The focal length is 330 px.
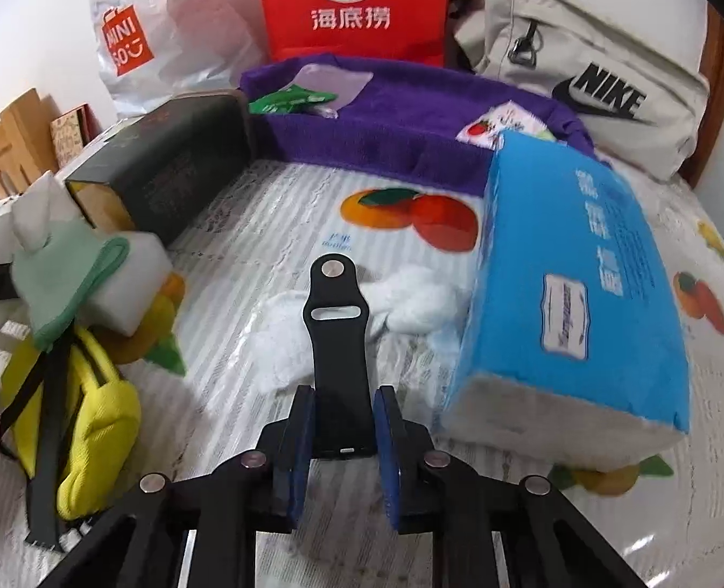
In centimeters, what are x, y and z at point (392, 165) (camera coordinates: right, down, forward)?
(2.1, -8.7, 21.2)

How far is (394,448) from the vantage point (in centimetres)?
8.2

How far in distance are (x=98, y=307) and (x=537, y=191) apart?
20.4cm

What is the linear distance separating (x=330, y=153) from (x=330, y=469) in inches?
7.78

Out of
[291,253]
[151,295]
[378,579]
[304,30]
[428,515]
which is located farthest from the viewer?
[304,30]

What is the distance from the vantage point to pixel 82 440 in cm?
7.4

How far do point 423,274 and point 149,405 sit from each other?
0.454ft

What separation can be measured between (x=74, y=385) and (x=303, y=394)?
104mm

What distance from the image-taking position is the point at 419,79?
324mm

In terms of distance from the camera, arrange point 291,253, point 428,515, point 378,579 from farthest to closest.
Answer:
point 291,253, point 378,579, point 428,515

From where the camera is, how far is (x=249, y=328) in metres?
0.15

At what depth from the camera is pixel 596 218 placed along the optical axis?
0.354ft

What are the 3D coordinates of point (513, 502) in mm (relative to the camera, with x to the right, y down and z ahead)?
(38, 50, 63)

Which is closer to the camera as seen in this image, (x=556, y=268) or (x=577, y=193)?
(x=556, y=268)

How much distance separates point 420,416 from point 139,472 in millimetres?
121

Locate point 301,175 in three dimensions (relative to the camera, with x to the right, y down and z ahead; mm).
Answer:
(-42, -85, 223)

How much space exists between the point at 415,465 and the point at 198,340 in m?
0.12

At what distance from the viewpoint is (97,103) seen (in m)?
0.50

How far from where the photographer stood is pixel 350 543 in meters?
0.09

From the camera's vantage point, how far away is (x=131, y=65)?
0.28m

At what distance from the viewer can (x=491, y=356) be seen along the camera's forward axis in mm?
79

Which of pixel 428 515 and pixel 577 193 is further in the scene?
pixel 577 193

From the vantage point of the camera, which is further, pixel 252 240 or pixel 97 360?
pixel 252 240
